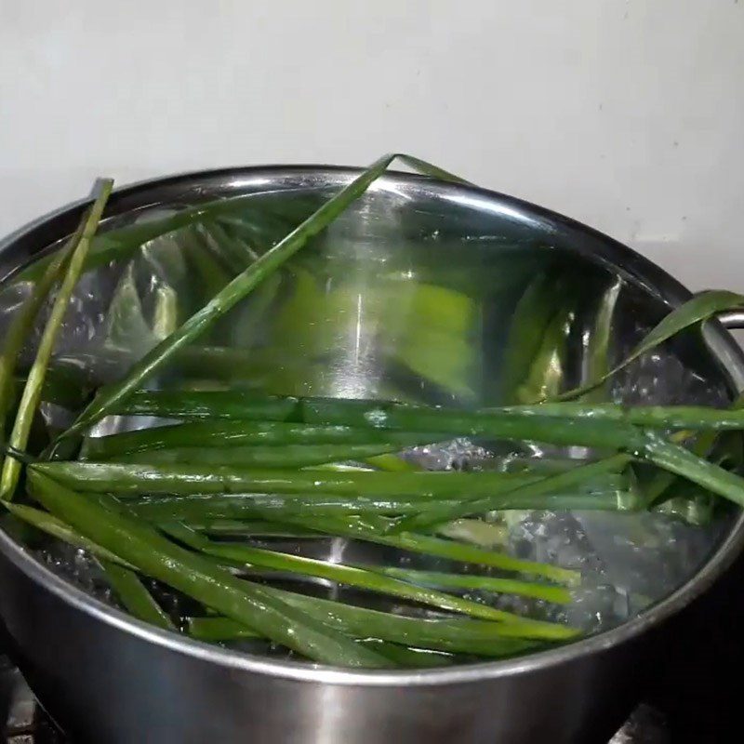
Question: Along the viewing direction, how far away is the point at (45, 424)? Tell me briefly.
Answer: Approximately 45.1 cm.

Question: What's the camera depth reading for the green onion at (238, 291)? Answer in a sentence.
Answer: The camera is 44.1 cm from the green onion at (238, 291).

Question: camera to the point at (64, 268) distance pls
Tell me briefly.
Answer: 44.4 cm or so.

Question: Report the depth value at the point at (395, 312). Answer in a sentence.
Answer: The depth is 51.5 cm.

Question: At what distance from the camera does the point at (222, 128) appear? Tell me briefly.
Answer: Close to 50.2 cm.

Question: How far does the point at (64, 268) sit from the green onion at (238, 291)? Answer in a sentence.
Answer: It's about 5.3 cm.

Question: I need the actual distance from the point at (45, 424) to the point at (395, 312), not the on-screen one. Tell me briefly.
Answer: Roughly 13.0 cm in a straight line.

